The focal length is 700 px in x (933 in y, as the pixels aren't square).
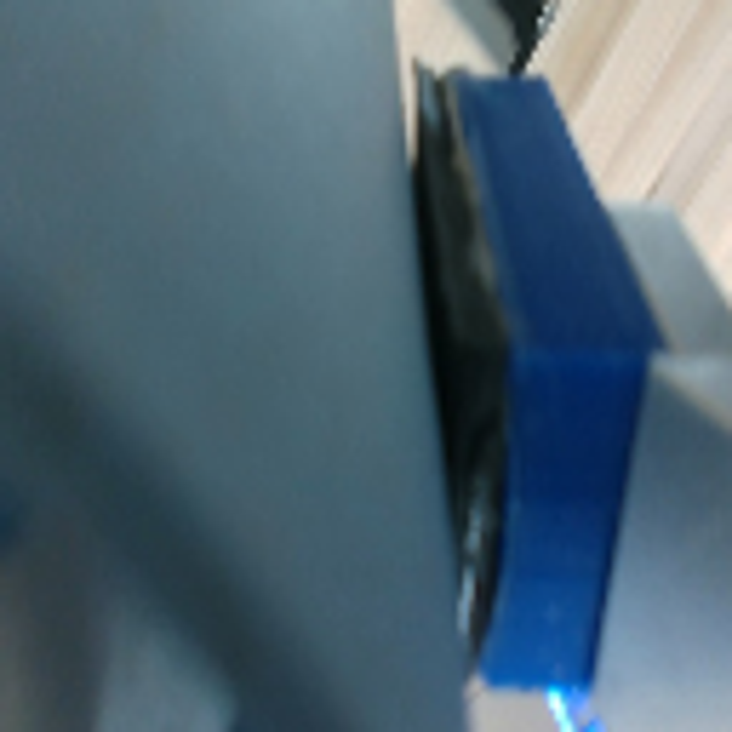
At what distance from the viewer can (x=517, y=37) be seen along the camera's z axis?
0.359 meters

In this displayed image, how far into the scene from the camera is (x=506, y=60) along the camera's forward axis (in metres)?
0.359

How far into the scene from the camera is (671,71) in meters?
0.406

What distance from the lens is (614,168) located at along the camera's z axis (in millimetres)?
424

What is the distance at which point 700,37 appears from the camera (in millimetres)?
401

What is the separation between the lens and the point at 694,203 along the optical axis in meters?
0.450

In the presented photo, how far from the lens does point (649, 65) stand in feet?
1.316

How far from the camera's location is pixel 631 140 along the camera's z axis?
0.419m

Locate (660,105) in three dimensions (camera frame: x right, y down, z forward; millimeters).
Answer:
(170, -112, 414)

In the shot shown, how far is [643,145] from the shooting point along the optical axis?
423mm
